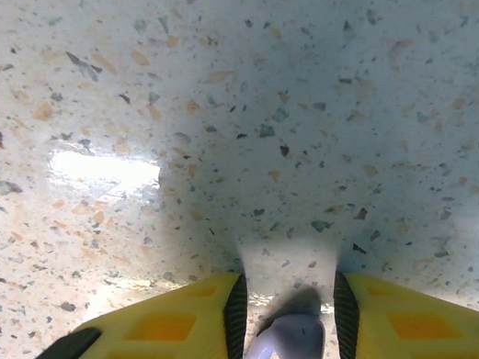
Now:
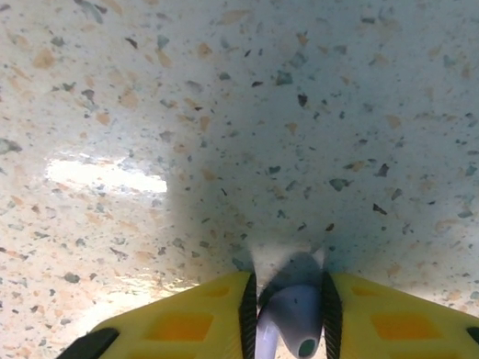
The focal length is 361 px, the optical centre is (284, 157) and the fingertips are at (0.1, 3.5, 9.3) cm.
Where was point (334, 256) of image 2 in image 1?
[316, 290]
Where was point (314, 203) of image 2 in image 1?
[297, 242]
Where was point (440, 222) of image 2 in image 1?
[418, 261]
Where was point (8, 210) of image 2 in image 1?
[9, 245]
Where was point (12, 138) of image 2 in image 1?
[13, 180]
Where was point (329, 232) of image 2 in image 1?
[312, 269]
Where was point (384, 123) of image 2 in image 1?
[362, 172]
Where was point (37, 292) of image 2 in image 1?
[34, 319]
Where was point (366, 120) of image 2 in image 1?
[345, 169]
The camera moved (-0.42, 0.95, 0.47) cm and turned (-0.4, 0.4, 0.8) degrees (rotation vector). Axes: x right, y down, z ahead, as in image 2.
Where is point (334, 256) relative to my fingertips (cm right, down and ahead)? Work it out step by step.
In image 1: (316, 290)
Lens distortion: small
With the camera's turn undone = (316, 290) rotated by (0.4, -0.4, -0.8) degrees = (315, 287)
Parallax in y = 287 − 256 = 31 px
Pixels from centre = 287 − 157 = 130 px
Depth = (focal length × move down − pixels from centre × move ahead) ÷ parallax = (361 × 0.95 − 130 × 0.47) ÷ 31 = (342.95 − 61.1) ÷ 31 = 281.85 ÷ 31 = 9.1 cm
Right of the camera = (x − centre x) × depth ÷ focal length = (334 − 284) × 9.1 ÷ 361 = 1.3 cm
Down from the camera = (y − centre y) × depth ÷ focal length = (256 − 157) × 9.1 ÷ 361 = 2.5 cm
Offset = (right, down, depth) − fingertips = (1.3, 2.5, 9.1) − (0.1, 3.5, 9.3) = (1.2, -1.0, -0.2) cm
Would the fingertips close on that exact spot? yes
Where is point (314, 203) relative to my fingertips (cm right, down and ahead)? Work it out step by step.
In image 1: (297, 242)
Lens distortion: small
With the camera's turn undone = (297, 242) rotated by (0.4, -0.4, -0.8) degrees = (296, 239)
Parallax in y = 239 − 203 = 36 px
Pixels from centre = 239 − 157 = 82 px
Depth = (focal length × move down − pixels from centre × move ahead) ÷ parallax = (361 × 0.95 − 82 × 0.47) ÷ 36 = (342.95 − 38.54) ÷ 36 = 304.41 ÷ 36 = 8.5 cm
Right of the camera = (x − centre x) × depth ÷ focal length = (314 − 284) × 8.5 ÷ 361 = 0.7 cm
Down from the camera = (y − centre y) × depth ÷ focal length = (203 − 157) × 8.5 ÷ 361 = 1.1 cm
Offset = (right, down, depth) − fingertips = (0.7, 1.1, 8.5) − (0.1, 3.5, 9.3) = (0.6, -2.4, -0.8) cm
Would the fingertips close on that exact spot? no
